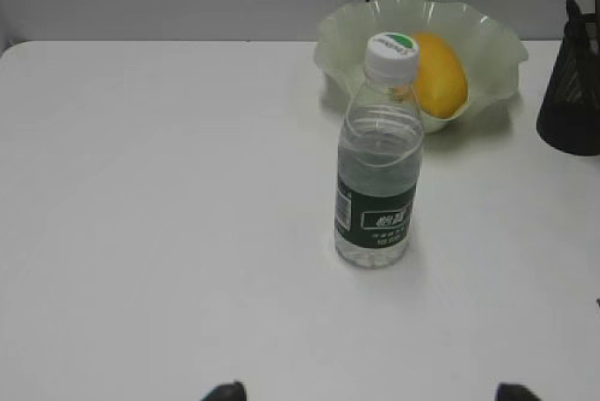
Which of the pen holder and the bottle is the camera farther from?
the pen holder
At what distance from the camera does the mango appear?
about 55.6 cm
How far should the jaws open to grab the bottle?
about 5.5 cm
